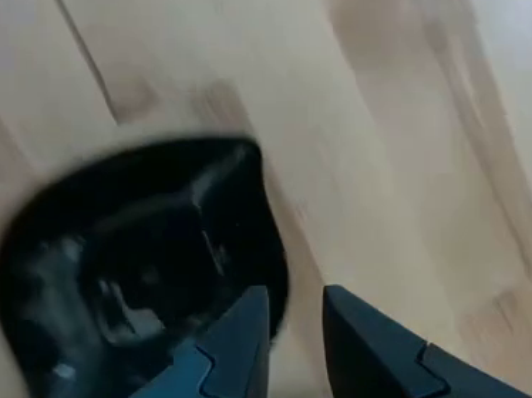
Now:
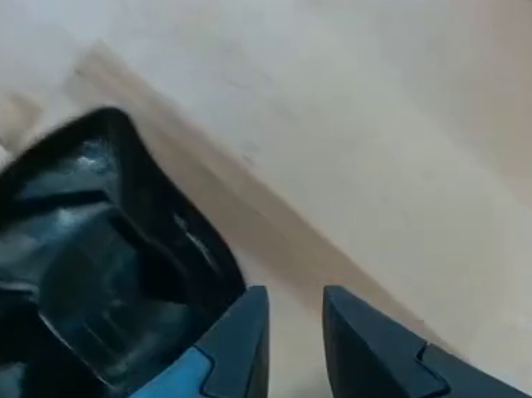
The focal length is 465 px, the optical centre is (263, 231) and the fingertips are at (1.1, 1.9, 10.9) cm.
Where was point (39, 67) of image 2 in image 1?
[171, 71]
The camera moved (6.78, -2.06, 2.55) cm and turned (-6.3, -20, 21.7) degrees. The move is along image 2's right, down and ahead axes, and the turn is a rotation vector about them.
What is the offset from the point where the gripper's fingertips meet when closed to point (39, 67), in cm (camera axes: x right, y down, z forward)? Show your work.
Match in image 1: (171, 71)
Lens distortion: small
Corrected for the turn = (171, 71) rotated by (6.3, 20, -21.7) degrees = (268, 34)
Disparity in x = 268 − 39 = 229 px
Pixels from centre = 268 − 263 = 5 px
Depth = (focal length × move right − pixels from centre × move ahead) / disparity = (465 × 6.78 − 5 × 2.55) / 229 = (3152.7 − 12.75) / 229 = 3139.95 / 229 = 13.7 cm
Right of the camera = (x − centre x) × depth / focal length = (39 − 263) × 13.7 / 465 = -6.6 cm
Down from the camera = (y − centre y) × depth / focal length = (67 − 231) × 13.7 / 465 = -4.8 cm
From the fingertips = (right, down, depth) − fingertips = (-6.6, -4.8, 13.7) − (1.1, 1.9, 10.9) = (-7.7, -6.7, 2.8) cm
Between the fingers? no
